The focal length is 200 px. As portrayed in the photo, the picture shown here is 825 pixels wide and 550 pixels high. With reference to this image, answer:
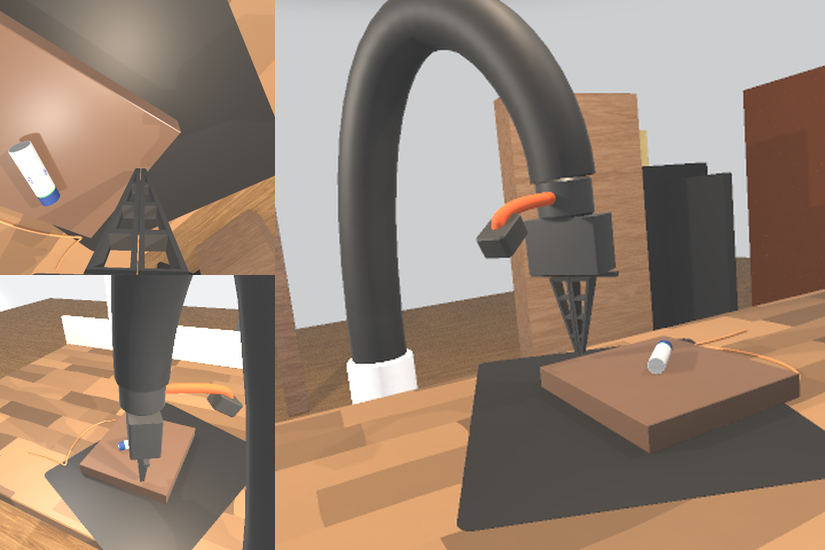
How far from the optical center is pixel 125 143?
0.175 meters

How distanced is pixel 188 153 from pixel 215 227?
4.361 feet

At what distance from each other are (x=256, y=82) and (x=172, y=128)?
0.085 meters

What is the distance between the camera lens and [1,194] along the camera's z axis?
0.700ft

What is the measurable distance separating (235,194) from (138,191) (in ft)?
3.885

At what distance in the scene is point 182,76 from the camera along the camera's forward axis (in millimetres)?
168

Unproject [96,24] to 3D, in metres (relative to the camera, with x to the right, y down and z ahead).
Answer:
(-0.031, -0.087, 0.150)

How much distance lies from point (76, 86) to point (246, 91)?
14.6 centimetres

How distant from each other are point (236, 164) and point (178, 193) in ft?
0.252

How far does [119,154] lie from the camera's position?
0.181 metres

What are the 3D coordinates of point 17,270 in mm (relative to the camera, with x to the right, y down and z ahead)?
(-208, 232, 346)

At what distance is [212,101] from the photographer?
0.178 metres

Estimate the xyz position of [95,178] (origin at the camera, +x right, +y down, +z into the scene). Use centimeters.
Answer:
(-4.2, 4.1, 19.7)

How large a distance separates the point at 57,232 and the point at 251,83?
30.8 cm

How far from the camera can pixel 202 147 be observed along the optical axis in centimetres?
20.4

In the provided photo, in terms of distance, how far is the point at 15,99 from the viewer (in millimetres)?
157

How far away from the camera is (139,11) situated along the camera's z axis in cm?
14.5

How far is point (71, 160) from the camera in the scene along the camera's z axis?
187 mm
